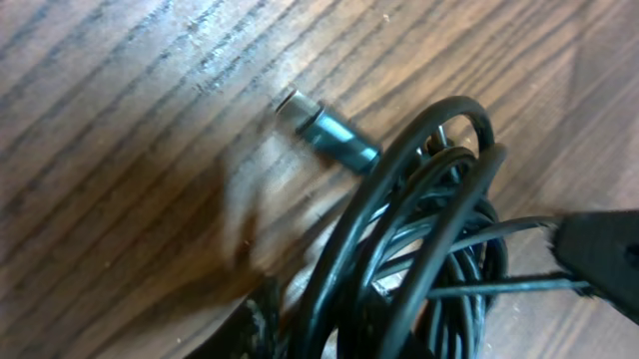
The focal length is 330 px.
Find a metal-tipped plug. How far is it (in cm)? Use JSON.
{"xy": [335, 139], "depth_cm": 10.2}
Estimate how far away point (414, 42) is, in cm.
10.9
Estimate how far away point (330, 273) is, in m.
0.07
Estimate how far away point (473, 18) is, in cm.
11.7
